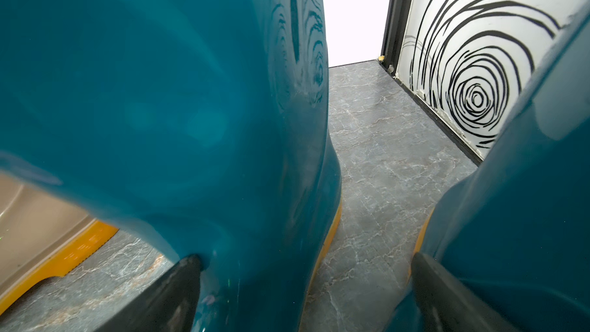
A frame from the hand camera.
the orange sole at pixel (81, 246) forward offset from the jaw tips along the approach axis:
75 mm.
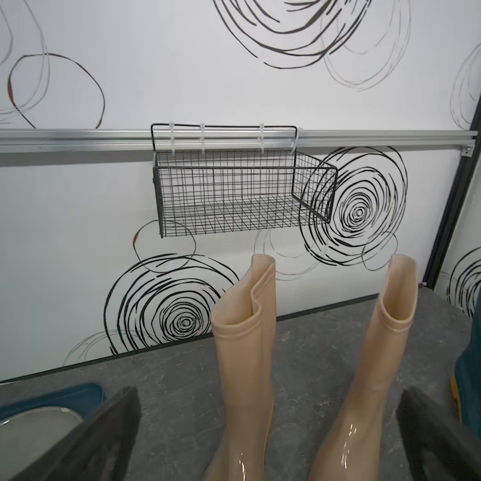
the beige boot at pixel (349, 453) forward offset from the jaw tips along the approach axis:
149 mm.
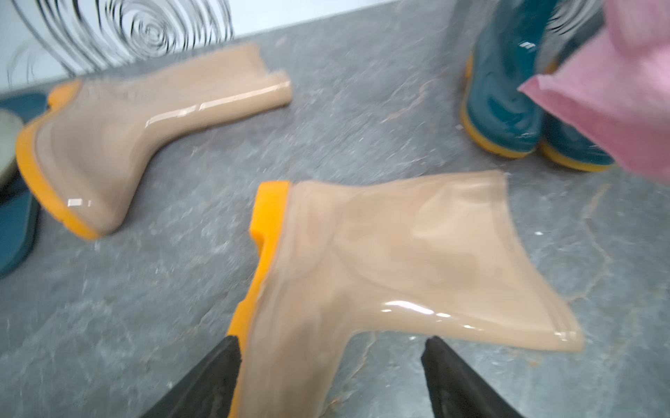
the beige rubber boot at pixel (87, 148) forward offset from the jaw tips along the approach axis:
174 mm.
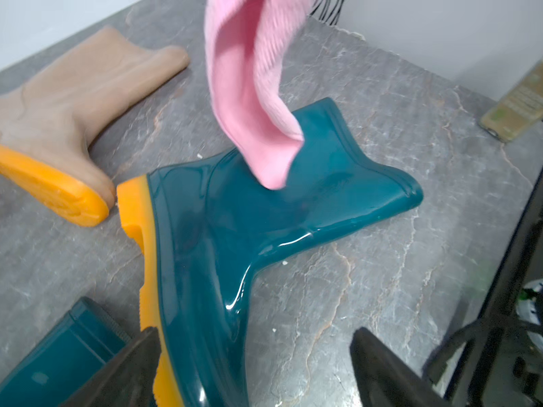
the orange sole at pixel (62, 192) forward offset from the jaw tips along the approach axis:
109 mm.
